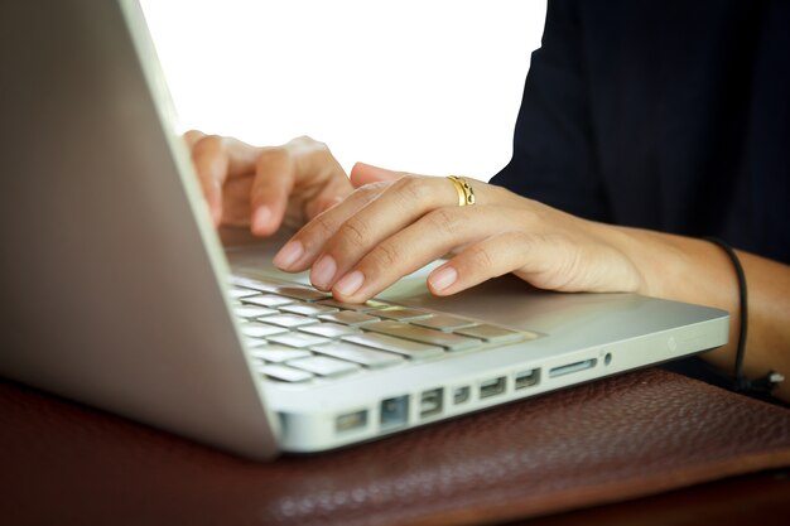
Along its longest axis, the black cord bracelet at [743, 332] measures eighty-eight millimetres.
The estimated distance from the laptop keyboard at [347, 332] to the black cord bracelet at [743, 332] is three hundred fifteen millimetres.
